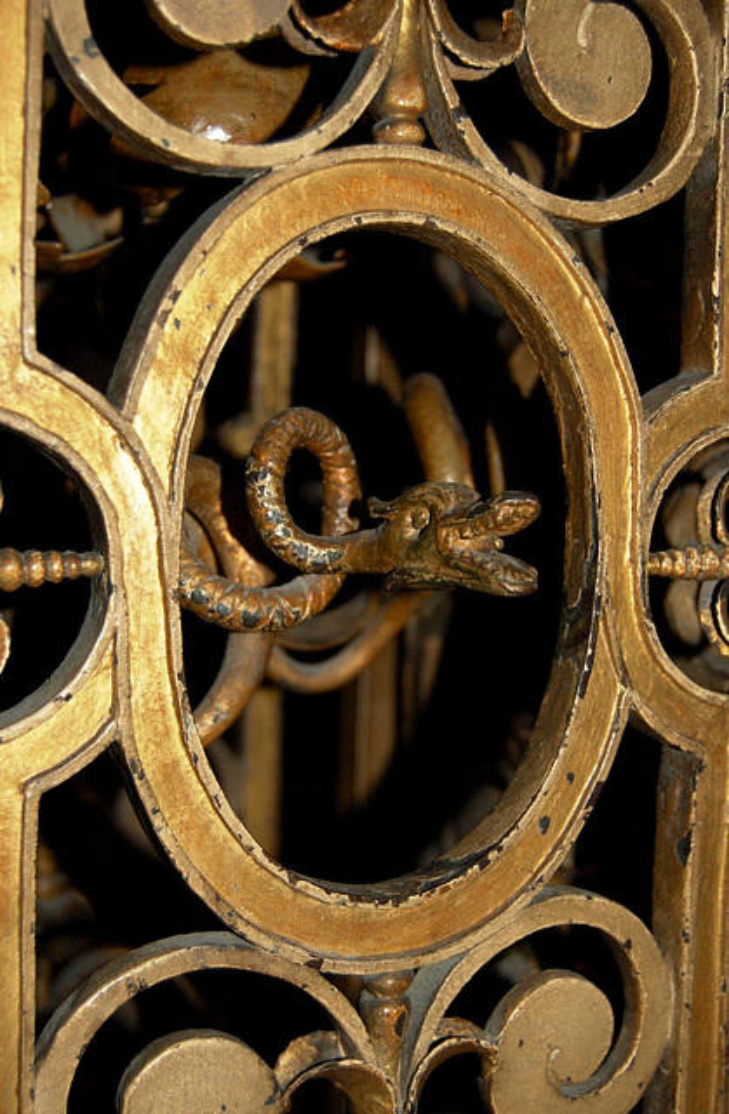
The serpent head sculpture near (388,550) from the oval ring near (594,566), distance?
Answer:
69 mm
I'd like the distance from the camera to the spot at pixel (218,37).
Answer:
573 mm
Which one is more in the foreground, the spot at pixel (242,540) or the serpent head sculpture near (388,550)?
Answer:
the serpent head sculpture near (388,550)
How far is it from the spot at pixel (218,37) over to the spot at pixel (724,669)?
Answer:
404 mm
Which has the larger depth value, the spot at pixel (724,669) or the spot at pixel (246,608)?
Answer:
the spot at pixel (724,669)
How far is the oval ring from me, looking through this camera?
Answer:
645 mm
